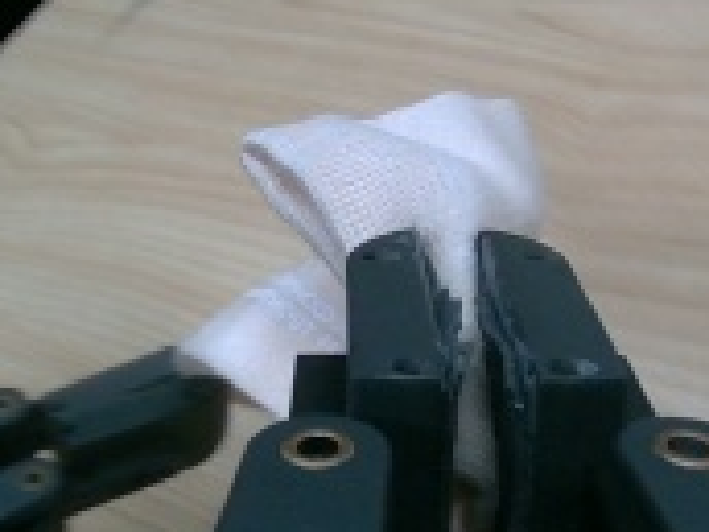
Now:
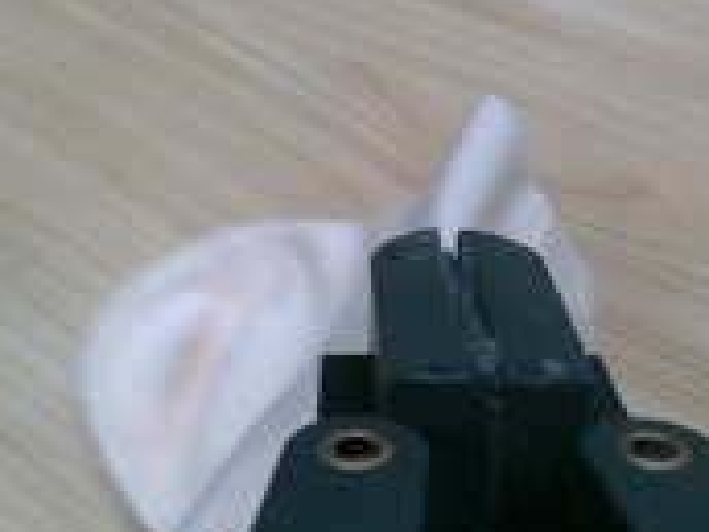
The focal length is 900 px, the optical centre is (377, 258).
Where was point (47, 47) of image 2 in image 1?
[270, 70]
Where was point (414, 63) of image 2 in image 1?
out of view
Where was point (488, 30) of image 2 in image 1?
out of view
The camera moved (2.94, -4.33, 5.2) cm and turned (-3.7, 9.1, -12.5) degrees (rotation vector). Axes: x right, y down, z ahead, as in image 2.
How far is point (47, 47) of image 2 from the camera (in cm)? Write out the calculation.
Match in image 1: (270, 70)
Lens distortion: small
Without the rotation = (270, 70) rotated by (3.7, -9.1, 12.5) degrees = (172, -33)
Parallax in x = 172 − 47 = 125 px
Pixels from centre = 172 − 377 = -205 px
Depth = (focal length × move right − pixels from centre × move ahead) ÷ parallax = (900 × 2.94 − (-205) × 5.2) ÷ 125 = (2646 − (-1066)) ÷ 125 = 3712 ÷ 125 = 29.7 cm
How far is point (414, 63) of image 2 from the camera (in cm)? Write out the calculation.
Match in image 1: out of view, so can't triangulate
Estimated depth ≈ 27.4 cm
